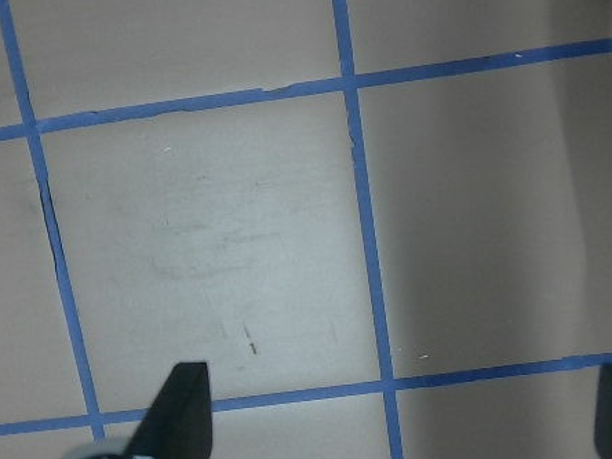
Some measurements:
more remote of pixel <266, 110> and pixel <177, 455> - Pixel <266, 110>
depth to pixel <127, 90> - 0.48 meters
direct distance pixel <109, 295>–pixel <172, 175> - 0.11 meters
depth of pixel <392, 218> - 0.48 meters
sensor-to-pixel <197, 170> distance - 0.49 meters
